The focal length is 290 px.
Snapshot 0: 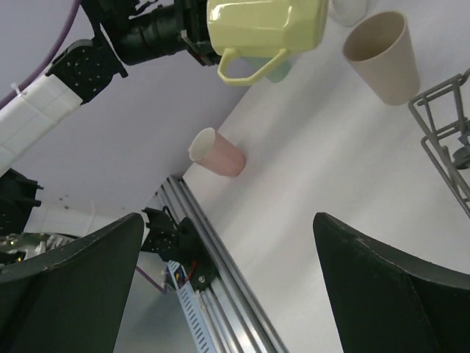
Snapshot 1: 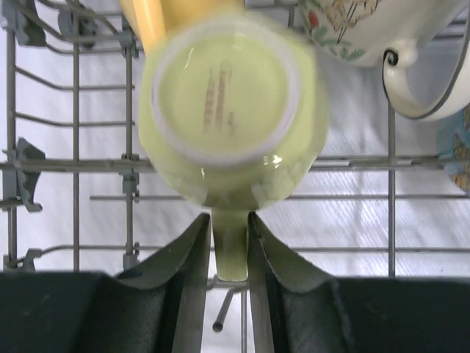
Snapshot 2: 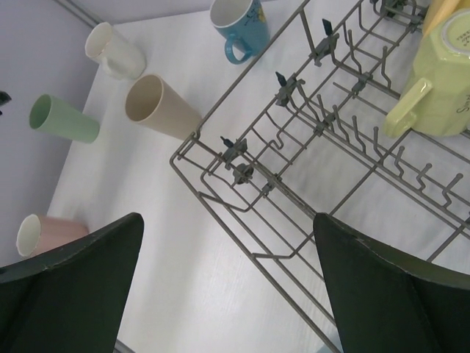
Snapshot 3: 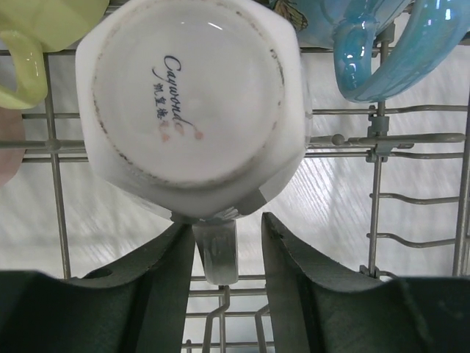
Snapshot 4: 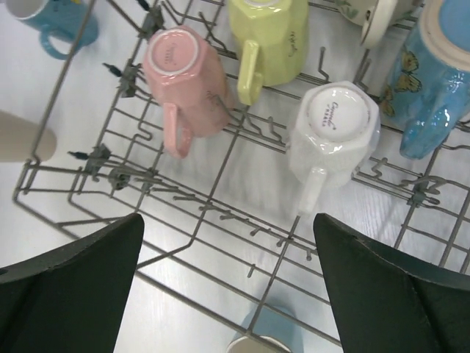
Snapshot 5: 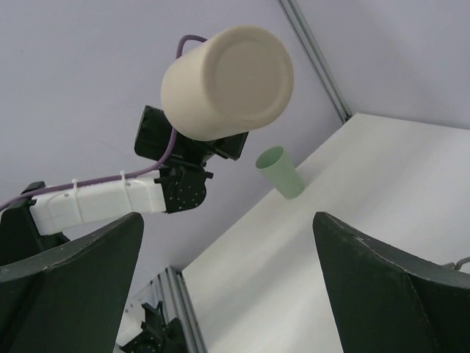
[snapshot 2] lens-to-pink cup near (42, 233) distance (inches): 22
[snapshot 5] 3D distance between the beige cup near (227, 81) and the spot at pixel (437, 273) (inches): 6
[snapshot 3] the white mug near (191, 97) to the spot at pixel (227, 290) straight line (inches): 7
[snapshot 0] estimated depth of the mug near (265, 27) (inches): 11
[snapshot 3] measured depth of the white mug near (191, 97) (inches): 3
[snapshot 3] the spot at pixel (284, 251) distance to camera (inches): 4
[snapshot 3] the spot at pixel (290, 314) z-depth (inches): 3
